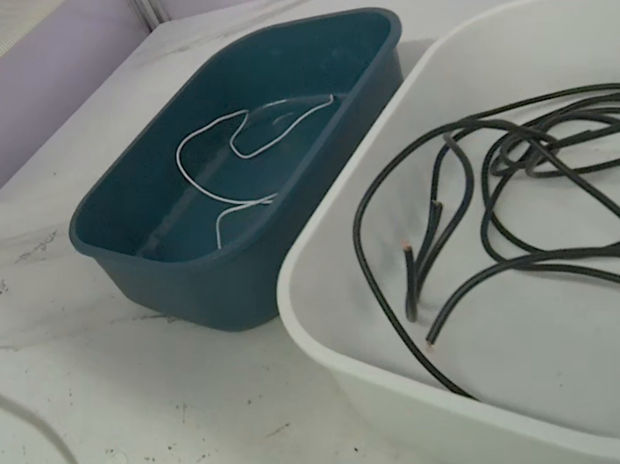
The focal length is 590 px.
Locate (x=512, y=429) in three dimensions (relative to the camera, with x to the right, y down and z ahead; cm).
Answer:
(5.3, 5.3, 20.6)

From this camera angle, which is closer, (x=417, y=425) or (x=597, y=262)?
(x=417, y=425)

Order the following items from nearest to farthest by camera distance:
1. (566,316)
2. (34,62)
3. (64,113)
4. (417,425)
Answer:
(417,425) < (566,316) < (34,62) < (64,113)

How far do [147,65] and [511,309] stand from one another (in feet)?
1.830

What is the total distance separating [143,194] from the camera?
0.435 m

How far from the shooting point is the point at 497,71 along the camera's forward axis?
39.2cm

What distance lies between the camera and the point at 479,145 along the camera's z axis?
395mm

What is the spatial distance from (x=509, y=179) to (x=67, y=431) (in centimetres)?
28.0

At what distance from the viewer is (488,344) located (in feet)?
1.002

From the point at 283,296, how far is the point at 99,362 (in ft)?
0.558

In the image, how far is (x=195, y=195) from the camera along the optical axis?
46.5 cm

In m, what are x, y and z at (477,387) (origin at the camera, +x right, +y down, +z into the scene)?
(0.063, 0.060, 0.292)

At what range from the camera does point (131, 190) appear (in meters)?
0.426

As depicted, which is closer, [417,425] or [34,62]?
[417,425]

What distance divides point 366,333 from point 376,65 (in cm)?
15.2

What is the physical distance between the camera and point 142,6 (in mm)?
842

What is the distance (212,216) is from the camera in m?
0.440

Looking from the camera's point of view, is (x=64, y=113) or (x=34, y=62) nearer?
(x=34, y=62)

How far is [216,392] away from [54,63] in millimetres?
579

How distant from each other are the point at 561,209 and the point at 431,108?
3.02 inches

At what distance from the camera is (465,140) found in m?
0.399

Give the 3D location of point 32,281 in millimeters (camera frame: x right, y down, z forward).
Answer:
(-235, 42, 470)

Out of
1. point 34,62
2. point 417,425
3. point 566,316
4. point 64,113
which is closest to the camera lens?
point 417,425
